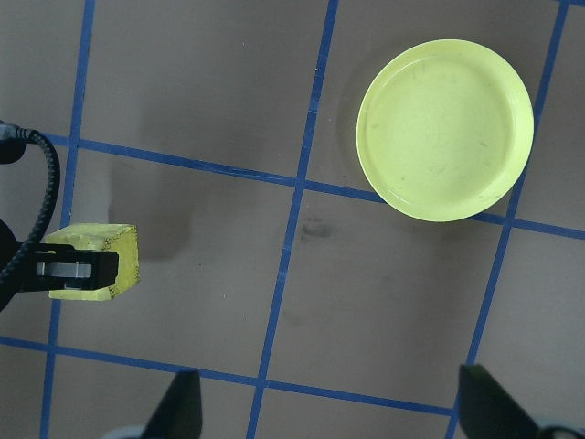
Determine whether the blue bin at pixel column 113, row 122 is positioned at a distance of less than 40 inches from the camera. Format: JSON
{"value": null}
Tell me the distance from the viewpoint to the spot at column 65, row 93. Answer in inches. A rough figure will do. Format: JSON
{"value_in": 17}
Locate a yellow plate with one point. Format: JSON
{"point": [445, 141]}
